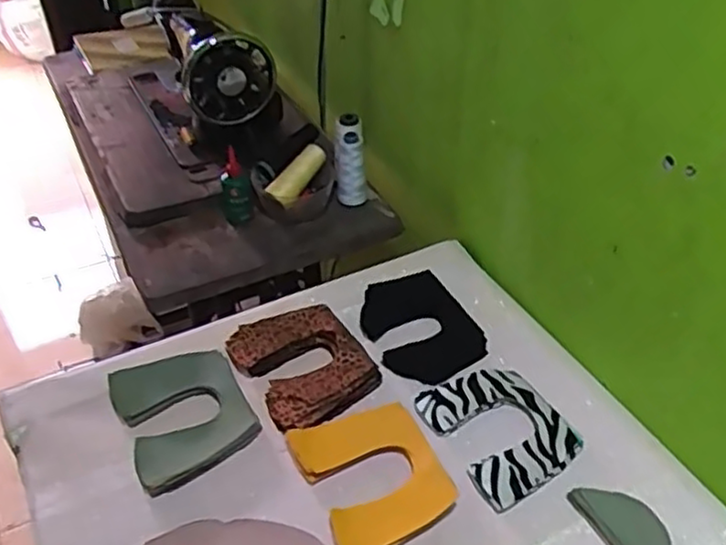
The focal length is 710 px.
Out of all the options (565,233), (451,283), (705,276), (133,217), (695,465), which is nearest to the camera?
(705,276)

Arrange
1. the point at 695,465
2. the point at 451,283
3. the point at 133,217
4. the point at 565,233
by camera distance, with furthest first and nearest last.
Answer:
the point at 133,217 → the point at 451,283 → the point at 565,233 → the point at 695,465

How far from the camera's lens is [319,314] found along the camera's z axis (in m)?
0.860

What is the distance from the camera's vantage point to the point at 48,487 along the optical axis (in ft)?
2.416

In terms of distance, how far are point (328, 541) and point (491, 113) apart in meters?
0.536

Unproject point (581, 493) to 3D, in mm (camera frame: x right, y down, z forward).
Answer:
(214, 215, 694)

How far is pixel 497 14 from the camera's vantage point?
86.3 cm

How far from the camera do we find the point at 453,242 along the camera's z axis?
1.021 m

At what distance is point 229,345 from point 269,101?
1.435 ft

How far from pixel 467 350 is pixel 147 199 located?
550 millimetres

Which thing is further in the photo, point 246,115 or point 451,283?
point 246,115

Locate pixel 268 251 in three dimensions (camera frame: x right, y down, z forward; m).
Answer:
(-0.143, -0.032, 1.074)

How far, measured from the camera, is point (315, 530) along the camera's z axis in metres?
0.676

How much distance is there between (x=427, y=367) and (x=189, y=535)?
0.329m

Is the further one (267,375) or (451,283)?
(451,283)

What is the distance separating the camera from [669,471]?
2.419ft

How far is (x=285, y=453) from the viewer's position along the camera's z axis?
2.455ft

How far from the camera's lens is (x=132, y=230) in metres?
1.084

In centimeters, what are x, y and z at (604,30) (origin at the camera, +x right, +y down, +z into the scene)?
(23.1, -23.1, 68.0)

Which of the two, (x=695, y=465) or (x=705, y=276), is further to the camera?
(x=695, y=465)

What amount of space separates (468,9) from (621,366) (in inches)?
18.87

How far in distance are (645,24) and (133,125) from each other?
0.902 m

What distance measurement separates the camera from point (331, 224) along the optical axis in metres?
1.081
